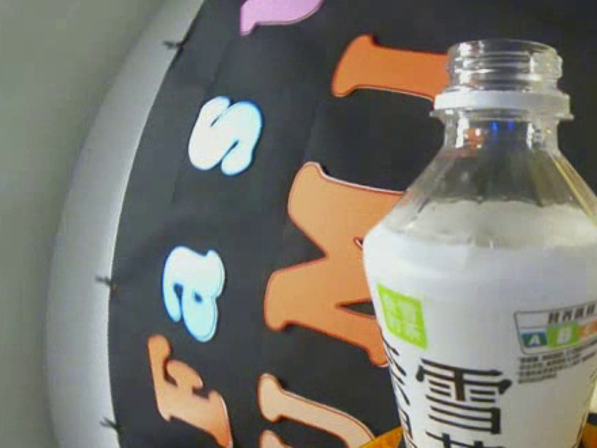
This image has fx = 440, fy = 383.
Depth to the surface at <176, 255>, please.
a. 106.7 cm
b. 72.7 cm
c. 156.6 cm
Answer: a. 106.7 cm
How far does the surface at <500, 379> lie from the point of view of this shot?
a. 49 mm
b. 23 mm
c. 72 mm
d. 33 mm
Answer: c. 72 mm
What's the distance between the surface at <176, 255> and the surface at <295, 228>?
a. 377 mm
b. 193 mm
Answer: a. 377 mm
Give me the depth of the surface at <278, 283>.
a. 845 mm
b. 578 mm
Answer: a. 845 mm
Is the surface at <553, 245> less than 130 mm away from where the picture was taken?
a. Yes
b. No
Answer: a. Yes
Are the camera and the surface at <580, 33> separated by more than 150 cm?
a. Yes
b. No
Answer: b. No
